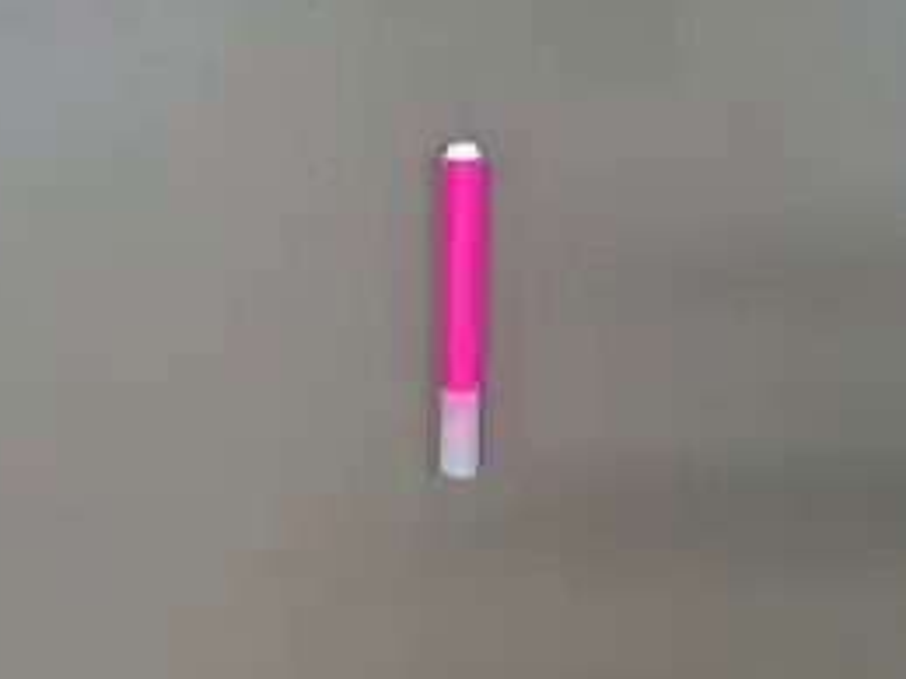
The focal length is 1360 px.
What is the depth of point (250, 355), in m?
0.560
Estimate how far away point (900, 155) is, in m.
0.529
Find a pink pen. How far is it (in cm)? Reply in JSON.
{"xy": [463, 159], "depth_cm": 52.8}
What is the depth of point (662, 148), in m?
0.532
